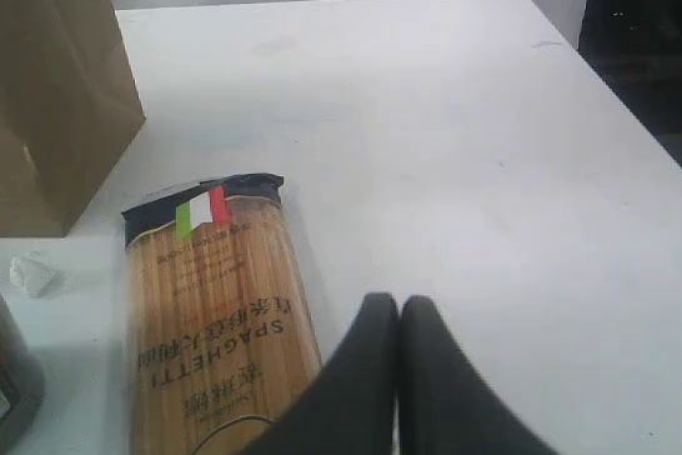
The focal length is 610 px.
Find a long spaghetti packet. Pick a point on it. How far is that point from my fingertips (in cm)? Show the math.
Where the fingertips would meet: at (395, 340), depth ~ 12.0 cm
Long spaghetti packet: at (222, 343), depth ~ 28.2 cm
Forward = object depth - fingertip depth = 28.2 - 12.0 = 16.2 cm
Right of the fingertips ~ -7.9 cm
Down from the fingertips ~ 4.4 cm
Total distance = sqrt(forward**2 + right**2 + down**2) = sqrt(16.2**2 + (-7.9)**2 + 4.4**2) = 18.6 cm
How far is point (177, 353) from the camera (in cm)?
28.5
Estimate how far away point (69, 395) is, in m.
0.296
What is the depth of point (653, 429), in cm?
27.3
